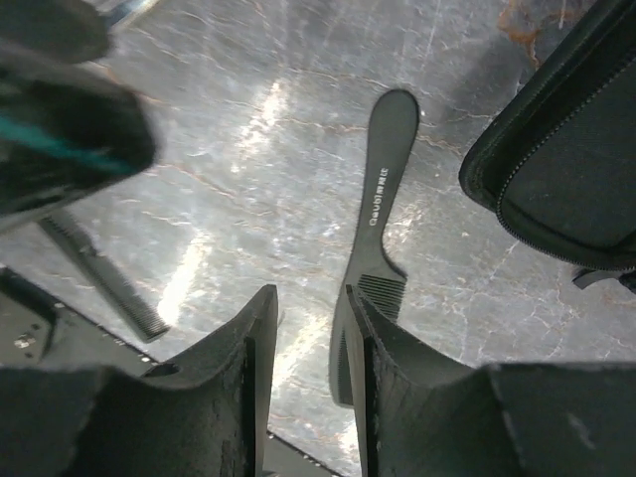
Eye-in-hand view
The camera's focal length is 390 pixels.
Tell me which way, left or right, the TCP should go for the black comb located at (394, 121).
right
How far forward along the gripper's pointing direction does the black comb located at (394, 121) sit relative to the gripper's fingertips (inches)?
2.9 in
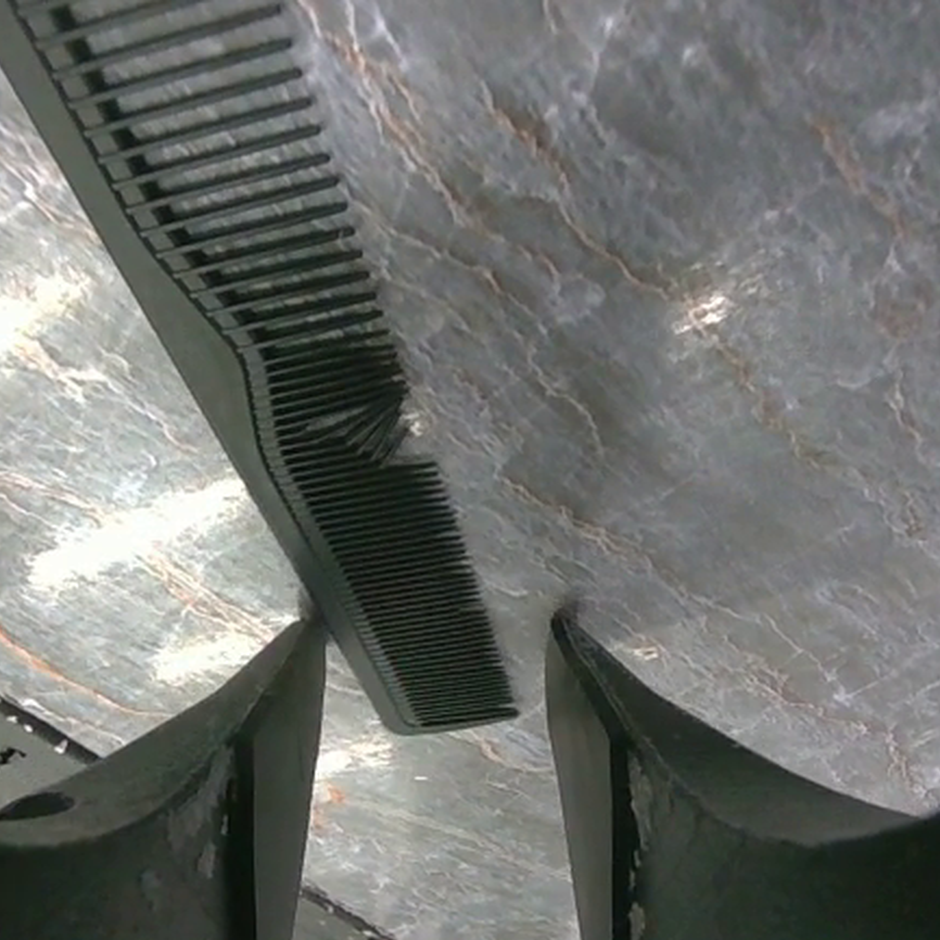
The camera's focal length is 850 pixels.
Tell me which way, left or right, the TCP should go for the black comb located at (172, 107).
left
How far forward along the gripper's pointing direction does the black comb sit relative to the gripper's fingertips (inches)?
0.3 in
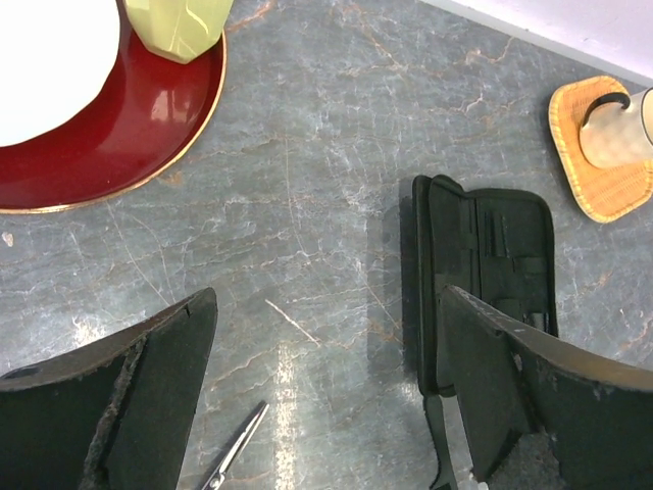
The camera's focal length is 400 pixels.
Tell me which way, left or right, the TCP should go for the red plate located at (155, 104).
left
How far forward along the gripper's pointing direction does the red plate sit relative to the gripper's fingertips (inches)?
9.0 in
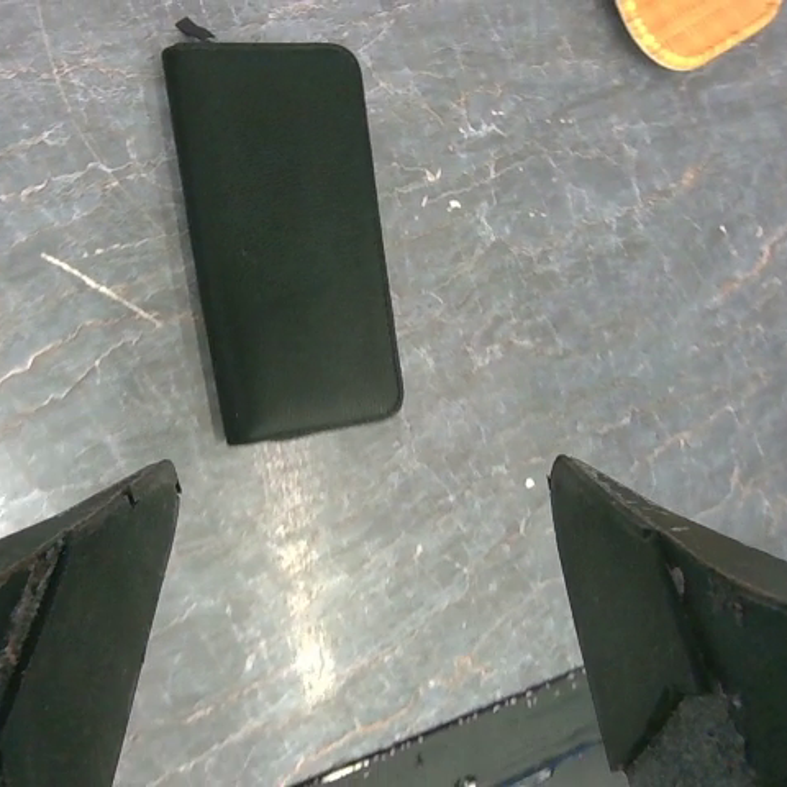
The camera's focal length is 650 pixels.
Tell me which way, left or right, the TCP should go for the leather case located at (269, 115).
left
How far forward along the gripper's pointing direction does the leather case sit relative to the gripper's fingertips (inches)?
10.4 in
